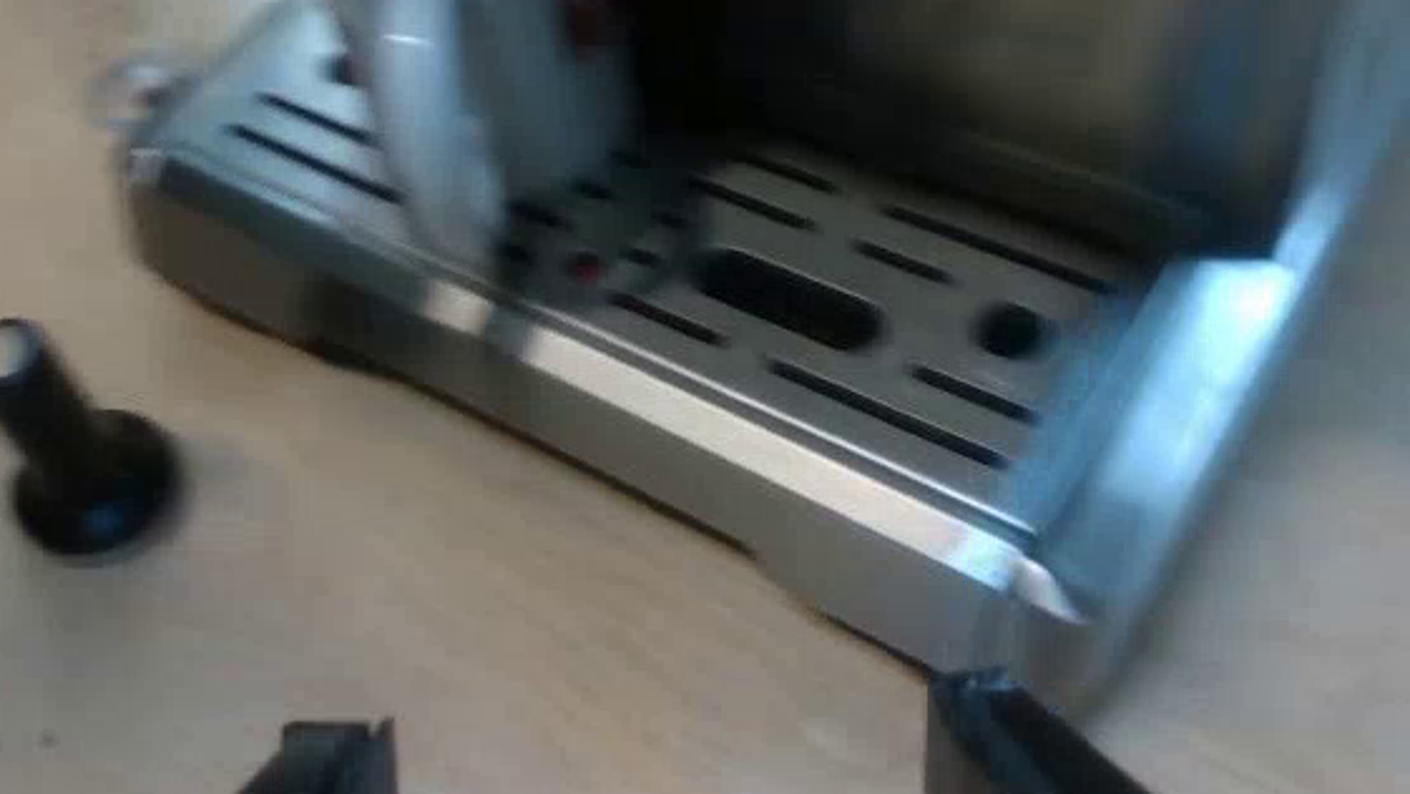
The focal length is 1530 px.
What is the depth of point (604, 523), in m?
0.435
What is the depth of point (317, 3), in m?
0.497
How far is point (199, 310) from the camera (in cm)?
49.6
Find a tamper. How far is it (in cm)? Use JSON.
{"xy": [64, 453], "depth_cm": 43.7}
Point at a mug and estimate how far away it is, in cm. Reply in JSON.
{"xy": [471, 38], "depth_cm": 39.7}
